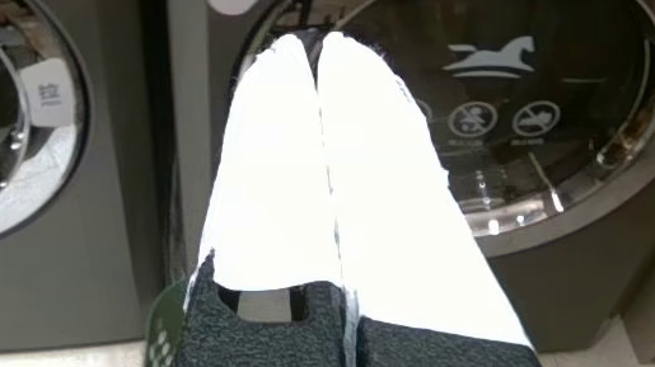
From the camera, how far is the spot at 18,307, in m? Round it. 1.24
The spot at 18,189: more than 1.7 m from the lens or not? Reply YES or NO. NO
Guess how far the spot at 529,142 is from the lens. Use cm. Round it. 103
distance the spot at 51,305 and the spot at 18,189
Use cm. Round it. 28
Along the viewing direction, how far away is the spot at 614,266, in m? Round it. 1.25
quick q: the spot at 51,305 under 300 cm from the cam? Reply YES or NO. YES
